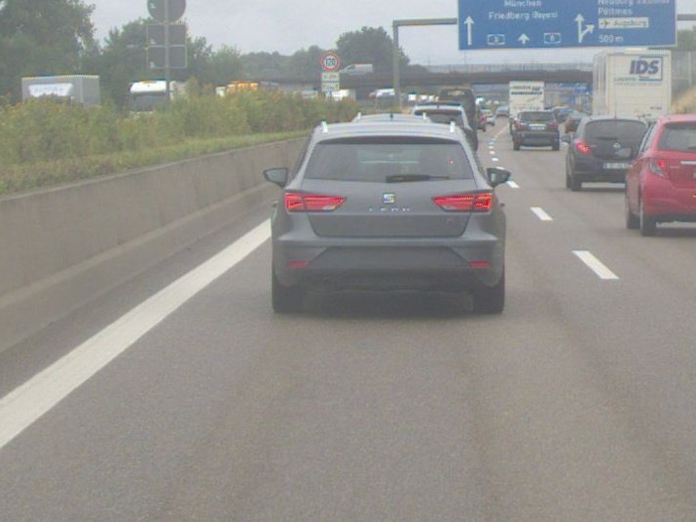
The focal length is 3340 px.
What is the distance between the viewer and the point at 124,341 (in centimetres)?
2162

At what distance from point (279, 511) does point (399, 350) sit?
8.31 m

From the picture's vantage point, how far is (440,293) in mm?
22745

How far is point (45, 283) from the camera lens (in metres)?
22.1

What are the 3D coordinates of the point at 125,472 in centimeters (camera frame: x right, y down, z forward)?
(-93, 88, 1399)

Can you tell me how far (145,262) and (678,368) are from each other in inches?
368

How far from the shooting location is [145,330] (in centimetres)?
2274

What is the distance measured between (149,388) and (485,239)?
503 cm

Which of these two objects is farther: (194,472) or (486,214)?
(486,214)

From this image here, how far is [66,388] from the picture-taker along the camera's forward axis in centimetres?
1812

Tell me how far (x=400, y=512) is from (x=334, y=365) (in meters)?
7.22

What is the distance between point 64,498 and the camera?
13.0 m

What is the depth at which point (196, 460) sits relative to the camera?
14589 millimetres

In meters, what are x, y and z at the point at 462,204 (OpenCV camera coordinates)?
(0.78, -0.39, 22.73)

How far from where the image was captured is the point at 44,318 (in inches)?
840

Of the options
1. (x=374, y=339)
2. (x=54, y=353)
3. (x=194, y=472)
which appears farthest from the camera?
(x=374, y=339)

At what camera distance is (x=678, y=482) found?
13.7 m

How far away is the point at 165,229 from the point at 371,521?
18672mm

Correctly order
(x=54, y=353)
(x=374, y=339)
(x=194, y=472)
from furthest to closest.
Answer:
(x=374, y=339)
(x=54, y=353)
(x=194, y=472)

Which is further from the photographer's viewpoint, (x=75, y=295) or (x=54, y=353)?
(x=75, y=295)

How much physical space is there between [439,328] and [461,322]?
0.65 m

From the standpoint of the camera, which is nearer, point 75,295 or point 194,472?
point 194,472

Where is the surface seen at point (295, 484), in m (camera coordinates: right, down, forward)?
(-0.21, 0.89, 13.46)
